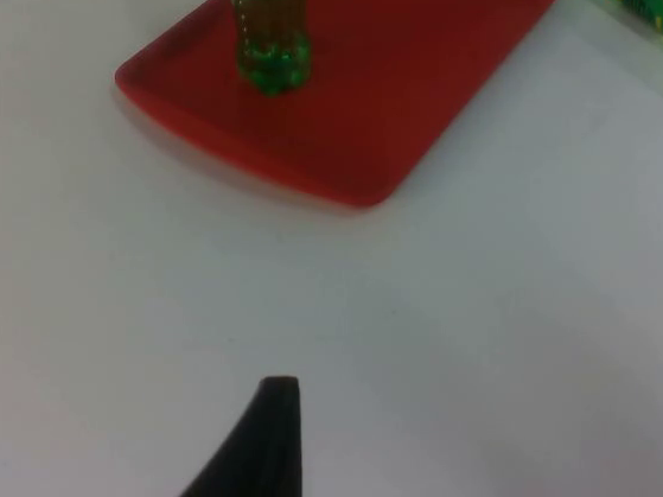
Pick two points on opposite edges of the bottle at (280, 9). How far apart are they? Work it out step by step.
Physical size ≈ 5.3 cm
Opposite edges: (235, 11), (305, 9)
Size in the image = √((305 − 235)² + (11 − 9)²) = 70 px
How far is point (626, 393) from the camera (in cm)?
42.9
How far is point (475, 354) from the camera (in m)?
0.445
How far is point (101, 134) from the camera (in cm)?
57.0
